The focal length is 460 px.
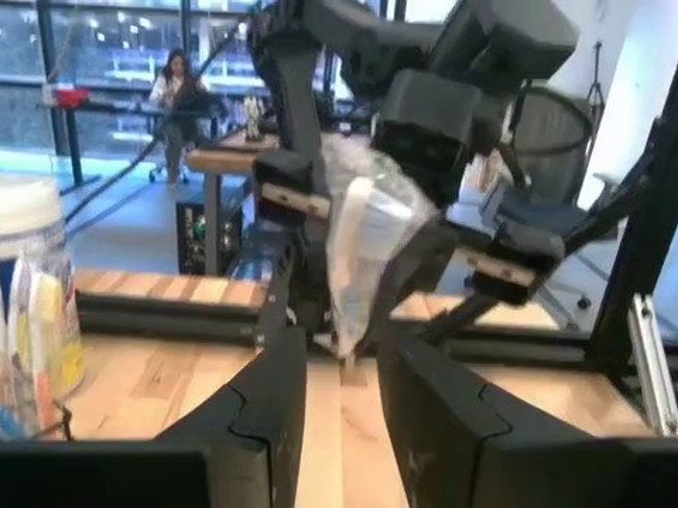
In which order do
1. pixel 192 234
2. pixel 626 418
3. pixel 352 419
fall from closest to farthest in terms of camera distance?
pixel 352 419
pixel 626 418
pixel 192 234

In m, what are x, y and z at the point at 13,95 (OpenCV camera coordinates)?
(-3.096, -1.514, 4.100)

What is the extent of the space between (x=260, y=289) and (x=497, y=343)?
0.343 m

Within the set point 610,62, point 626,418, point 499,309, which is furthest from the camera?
point 610,62

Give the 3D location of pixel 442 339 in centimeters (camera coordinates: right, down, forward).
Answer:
(12.4, 10.3, 56.2)

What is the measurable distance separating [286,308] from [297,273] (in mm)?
83

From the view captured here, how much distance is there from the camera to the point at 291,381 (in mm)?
75

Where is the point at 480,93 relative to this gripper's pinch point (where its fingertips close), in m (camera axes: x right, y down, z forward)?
(0.070, -0.102, 0.130)

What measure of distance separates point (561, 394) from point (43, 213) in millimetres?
562

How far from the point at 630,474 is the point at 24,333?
1.132ft

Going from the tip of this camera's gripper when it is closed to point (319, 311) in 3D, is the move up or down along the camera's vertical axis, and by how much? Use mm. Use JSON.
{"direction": "down", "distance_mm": 48}

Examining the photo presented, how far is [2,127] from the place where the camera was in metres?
4.180

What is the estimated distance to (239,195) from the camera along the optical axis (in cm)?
238.4

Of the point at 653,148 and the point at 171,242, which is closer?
the point at 653,148

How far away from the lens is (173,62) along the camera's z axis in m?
3.862

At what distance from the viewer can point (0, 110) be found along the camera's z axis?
4139 millimetres

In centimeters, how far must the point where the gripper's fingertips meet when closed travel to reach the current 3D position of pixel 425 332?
47.0

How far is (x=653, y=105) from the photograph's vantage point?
11.611 feet

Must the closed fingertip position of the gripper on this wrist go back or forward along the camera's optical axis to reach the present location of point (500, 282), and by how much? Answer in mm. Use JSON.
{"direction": "forward", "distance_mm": 174}

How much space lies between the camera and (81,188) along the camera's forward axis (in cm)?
375.2

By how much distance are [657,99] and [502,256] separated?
4.104m

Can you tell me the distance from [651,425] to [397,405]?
1.716ft

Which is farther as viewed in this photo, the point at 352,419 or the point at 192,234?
the point at 192,234

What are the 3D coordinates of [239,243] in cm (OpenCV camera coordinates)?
(-54.5, -5.7, 246.3)

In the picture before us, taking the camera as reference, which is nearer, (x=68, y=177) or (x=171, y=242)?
(x=171, y=242)

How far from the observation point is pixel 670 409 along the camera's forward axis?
484mm

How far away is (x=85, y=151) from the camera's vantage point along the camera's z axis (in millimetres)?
4070
